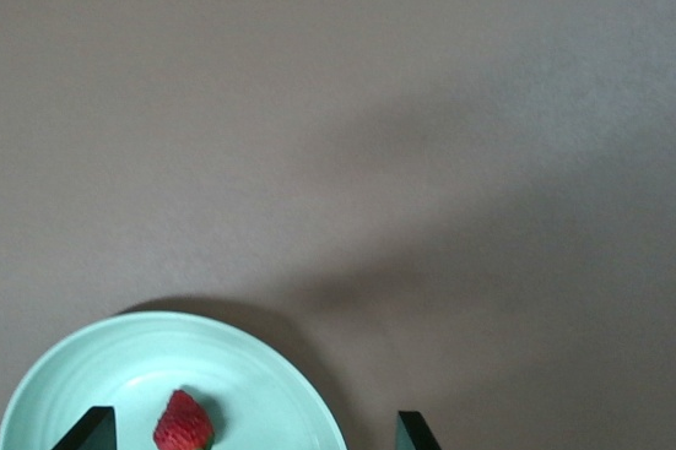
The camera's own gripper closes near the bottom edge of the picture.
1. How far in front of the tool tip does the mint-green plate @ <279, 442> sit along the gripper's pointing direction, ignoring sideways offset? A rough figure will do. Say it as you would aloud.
Ten centimetres.
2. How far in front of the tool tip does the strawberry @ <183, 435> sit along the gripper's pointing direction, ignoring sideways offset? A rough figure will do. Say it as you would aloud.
Eight centimetres.
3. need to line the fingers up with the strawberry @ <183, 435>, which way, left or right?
Left.
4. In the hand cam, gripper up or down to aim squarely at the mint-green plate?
Down.
